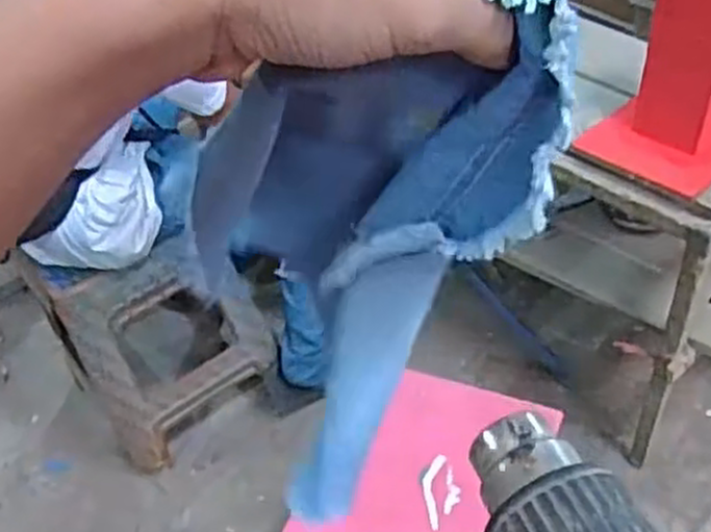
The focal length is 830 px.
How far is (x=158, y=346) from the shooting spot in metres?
1.994

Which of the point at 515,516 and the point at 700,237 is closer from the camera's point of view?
the point at 515,516

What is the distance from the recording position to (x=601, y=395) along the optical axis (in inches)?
68.67

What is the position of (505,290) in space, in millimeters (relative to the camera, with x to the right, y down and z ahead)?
(364, 61, 2011)

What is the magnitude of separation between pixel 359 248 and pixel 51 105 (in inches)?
6.41

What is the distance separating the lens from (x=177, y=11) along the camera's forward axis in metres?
0.196

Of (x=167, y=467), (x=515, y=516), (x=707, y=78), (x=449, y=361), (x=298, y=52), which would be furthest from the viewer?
(x=449, y=361)

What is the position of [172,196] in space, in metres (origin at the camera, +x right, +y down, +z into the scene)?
(-0.296, -0.113, 1.366)

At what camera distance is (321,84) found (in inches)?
10.17

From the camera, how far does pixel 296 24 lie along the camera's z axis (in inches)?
8.07

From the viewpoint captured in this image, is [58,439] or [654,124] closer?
[654,124]

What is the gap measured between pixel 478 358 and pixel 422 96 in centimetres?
163.3

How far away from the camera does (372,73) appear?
25.6 centimetres

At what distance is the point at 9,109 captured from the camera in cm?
19.1

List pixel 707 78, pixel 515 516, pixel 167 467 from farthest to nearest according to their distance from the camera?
1. pixel 167 467
2. pixel 707 78
3. pixel 515 516

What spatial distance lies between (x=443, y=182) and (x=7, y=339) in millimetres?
1931

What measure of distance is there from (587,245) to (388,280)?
1238 millimetres

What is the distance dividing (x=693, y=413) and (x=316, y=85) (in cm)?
161.1

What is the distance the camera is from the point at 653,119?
1.276 metres

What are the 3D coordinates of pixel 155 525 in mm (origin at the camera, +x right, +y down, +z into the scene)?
(-389, 506, 1643)

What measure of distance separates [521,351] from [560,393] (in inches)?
6.91

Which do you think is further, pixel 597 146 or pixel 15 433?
pixel 15 433

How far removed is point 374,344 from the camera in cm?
38.8
